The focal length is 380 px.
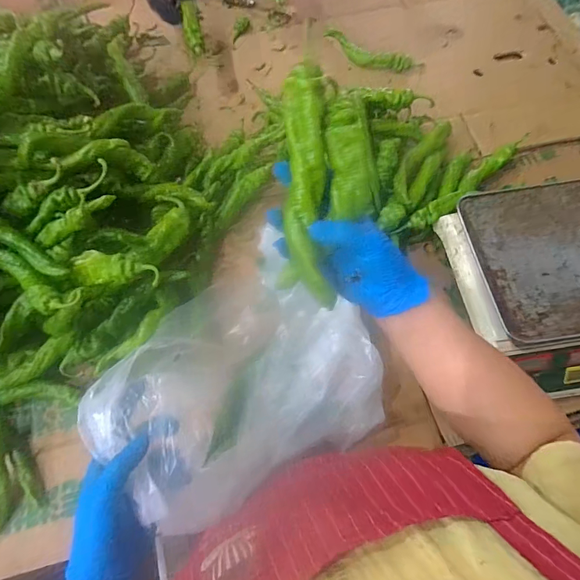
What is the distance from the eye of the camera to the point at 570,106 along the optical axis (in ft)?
2.45

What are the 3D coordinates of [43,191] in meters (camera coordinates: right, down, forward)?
(-0.339, -0.136, 0.512)

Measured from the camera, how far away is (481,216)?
577mm

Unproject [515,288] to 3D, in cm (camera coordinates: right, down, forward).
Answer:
(32.1, -0.2, 53.8)

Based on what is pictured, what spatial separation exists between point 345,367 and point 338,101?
33.4 centimetres

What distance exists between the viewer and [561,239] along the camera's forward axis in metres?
0.56

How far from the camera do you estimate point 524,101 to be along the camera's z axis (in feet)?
2.56

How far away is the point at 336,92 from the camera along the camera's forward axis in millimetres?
343

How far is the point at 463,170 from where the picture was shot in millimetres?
695

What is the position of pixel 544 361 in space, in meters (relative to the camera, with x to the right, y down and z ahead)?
(0.361, 0.101, 0.538)

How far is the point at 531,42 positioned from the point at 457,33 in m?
0.17

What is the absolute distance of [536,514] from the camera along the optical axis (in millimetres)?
250

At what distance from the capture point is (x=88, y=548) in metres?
0.31

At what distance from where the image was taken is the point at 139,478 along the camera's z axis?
0.34 metres

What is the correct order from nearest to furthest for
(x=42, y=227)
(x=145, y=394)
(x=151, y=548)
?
(x=151, y=548), (x=145, y=394), (x=42, y=227)

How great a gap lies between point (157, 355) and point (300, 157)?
0.29m

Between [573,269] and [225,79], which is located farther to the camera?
[225,79]

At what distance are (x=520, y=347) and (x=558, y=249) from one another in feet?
0.54

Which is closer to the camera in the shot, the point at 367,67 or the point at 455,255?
the point at 455,255

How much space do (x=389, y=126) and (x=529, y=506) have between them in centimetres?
65.8

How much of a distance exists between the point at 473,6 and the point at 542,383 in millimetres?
893

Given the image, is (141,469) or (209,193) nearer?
(141,469)

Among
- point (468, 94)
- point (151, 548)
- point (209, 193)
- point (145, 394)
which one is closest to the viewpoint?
point (151, 548)
